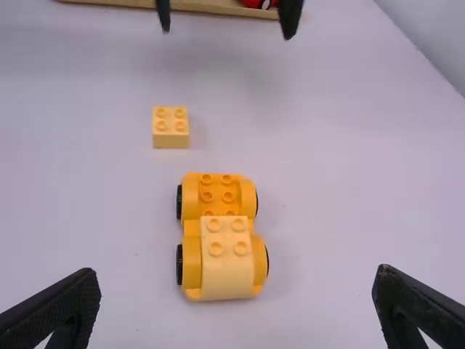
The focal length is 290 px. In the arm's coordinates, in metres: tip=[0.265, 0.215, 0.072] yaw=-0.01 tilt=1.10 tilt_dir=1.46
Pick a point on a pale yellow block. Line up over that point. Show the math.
Pale yellow block: at (225, 234)
Spot straight below the gripper: (201, 332)
Offset right in the picture: about 0.007 m
Offset up in the picture: about 0.050 m
Picture right, in the arm's axes = (cos(yaw), sin(yaw)) = (cos(-0.01), sin(-0.01)) = (1.000, -0.010)
Picture up, in the arm's axes = (-sin(yaw), cos(yaw)) = (0.010, 1.000)
Move = offset right * picture right + offset up * picture up = 0.007 * (1.000, -0.010) + 0.050 * (0.010, 1.000) = (0.007, 0.050) m
New position = tip + move = (0.265, 0.215) + (0.007, 0.050) = (0.272, 0.265) m
Distance to move = sqrt(0.007^2 + 0.050^2) = 0.050 m
Lined up before moving (within 0.02 m)? 0.050 >= 0.02, so no
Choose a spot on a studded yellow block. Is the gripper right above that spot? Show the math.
Studded yellow block: at (170, 120)
Spot straight below the gripper: (201, 332)
Offset right in the picture: about -0.042 m
Offset up in the picture: about 0.166 m
Picture right, in the arm's axes = (cos(yaw), sin(yaw)) = (cos(-0.01), sin(-0.01)) = (1.000, -0.010)
Picture up, in the arm's axes = (-sin(yaw), cos(yaw)) = (0.010, 1.000)
Move = offset right * picture right + offset up * picture up = -0.042 * (1.000, -0.010) + 0.166 * (0.010, 1.000) = (-0.040, 0.166) m
New position = tip + move = (0.265, 0.215) + (-0.040, 0.166) = (0.225, 0.381) m
Distance to move = sqrt((-0.040)^2 + 0.166^2) = 0.171 m
Lined up (within 0.02 m)? 0.171 >= 0.02, so no
